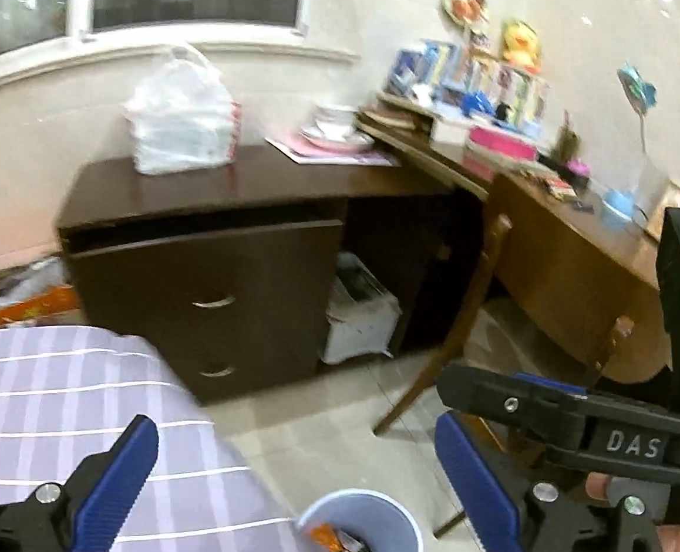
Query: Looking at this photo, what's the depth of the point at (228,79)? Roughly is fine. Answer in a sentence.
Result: Its depth is about 87 centimeters.
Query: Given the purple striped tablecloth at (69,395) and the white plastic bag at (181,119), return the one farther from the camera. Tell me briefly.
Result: the white plastic bag
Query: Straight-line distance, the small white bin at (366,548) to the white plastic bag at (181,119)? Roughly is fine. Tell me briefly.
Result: Just about 106 centimeters.
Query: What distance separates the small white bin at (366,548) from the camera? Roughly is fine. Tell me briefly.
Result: Looks like 67 centimeters.
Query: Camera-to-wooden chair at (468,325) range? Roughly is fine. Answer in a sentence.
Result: The depth is 73 centimeters.
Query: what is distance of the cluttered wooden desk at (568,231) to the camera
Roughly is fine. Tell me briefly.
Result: 45 centimeters from the camera.
